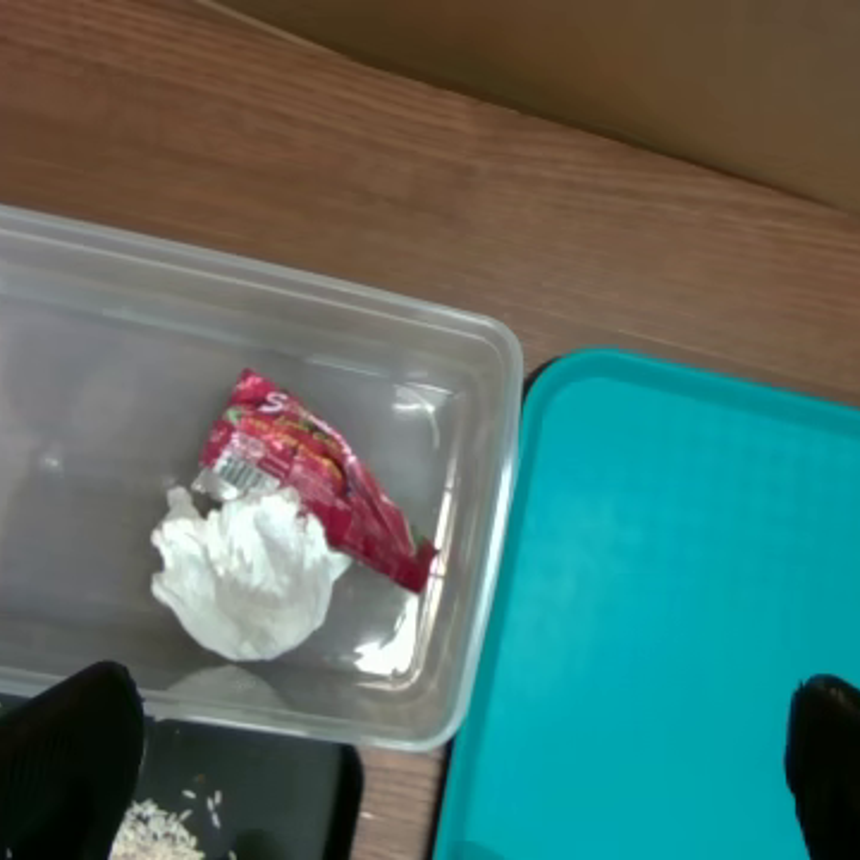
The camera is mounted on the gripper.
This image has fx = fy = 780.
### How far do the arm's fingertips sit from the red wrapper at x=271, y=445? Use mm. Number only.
324

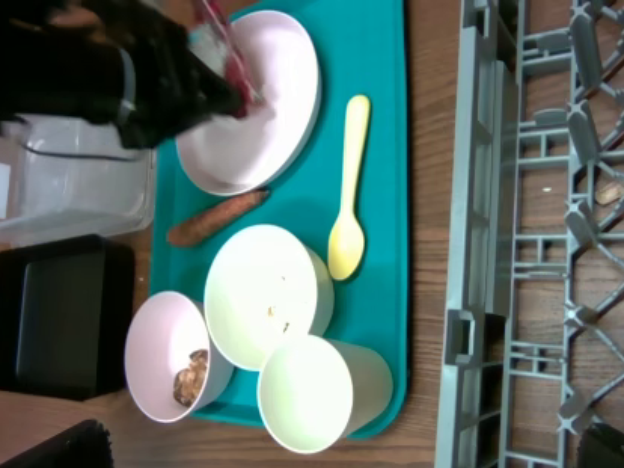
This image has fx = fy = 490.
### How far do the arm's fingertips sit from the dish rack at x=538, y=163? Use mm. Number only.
292

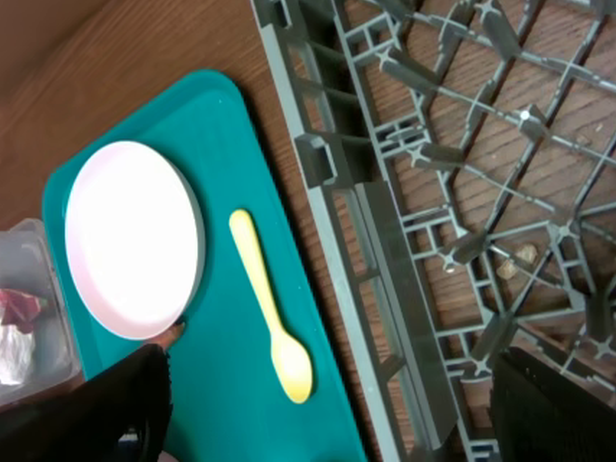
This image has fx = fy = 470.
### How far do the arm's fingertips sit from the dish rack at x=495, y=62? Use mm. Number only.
257

